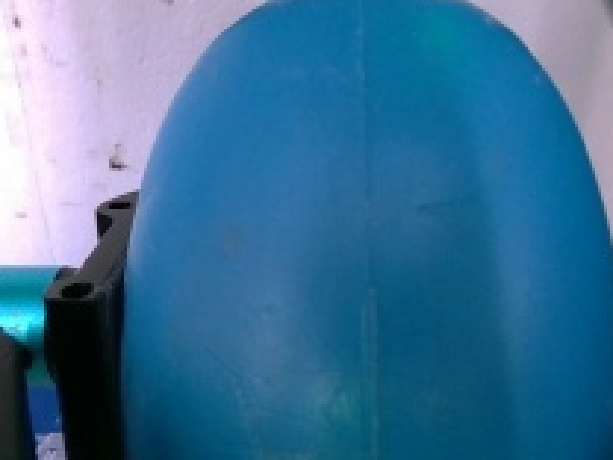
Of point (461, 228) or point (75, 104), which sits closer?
point (461, 228)

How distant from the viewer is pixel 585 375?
2.74 inches

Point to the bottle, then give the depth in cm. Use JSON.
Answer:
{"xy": [366, 296], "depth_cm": 6.6}

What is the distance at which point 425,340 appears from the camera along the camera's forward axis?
0.065 meters

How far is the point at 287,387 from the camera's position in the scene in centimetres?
6.5

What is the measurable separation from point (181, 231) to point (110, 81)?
0.771ft

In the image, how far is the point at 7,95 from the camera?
28.8cm

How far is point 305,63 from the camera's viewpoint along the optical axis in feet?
0.249

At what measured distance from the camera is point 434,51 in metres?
0.076

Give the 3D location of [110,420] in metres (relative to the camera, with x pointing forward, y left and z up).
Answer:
(0.082, 0.025, -0.024)

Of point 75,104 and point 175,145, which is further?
point 75,104

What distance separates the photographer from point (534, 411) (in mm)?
67

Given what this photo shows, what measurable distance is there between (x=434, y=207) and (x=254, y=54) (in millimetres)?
30

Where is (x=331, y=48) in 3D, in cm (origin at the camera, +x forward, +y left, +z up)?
(7.7, -0.3, 2.2)

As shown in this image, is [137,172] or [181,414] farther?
[137,172]

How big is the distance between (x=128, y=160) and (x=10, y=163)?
0.058 m

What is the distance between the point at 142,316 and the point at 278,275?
1.8cm

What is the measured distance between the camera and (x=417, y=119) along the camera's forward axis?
0.072 metres
